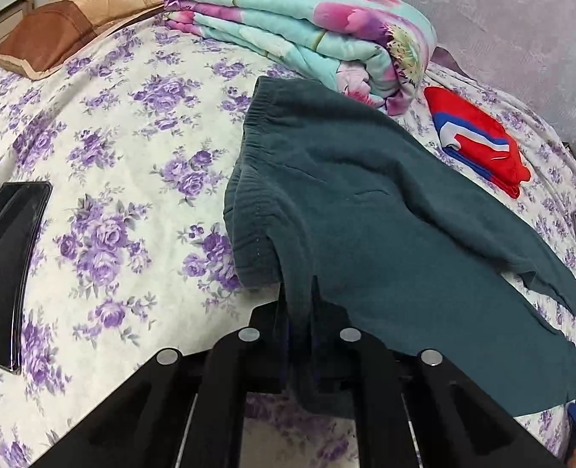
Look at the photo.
Which sits further from the lens, the surface at (x=199, y=90) or the surface at (x=183, y=191)?
surface at (x=199, y=90)
Distance of the surface at (x=489, y=111) from camera < 7 in?
no
How much distance separates the camera from the surface at (x=276, y=153)? Report lengths in inches.
8.0
farther from camera: the surface at (x=101, y=100) than the surface at (x=97, y=172)?
yes
Estimate the distance from the camera to the surface at (x=345, y=151). Report lengths in inches.
8.5
Measure how far the surface at (x=199, y=90) and the surface at (x=345, y=151) are from each other. Report lengths in inches.
6.6
Work out how far the surface at (x=101, y=100) is from the surface at (x=276, y=153). Report lengths in inches.
8.1
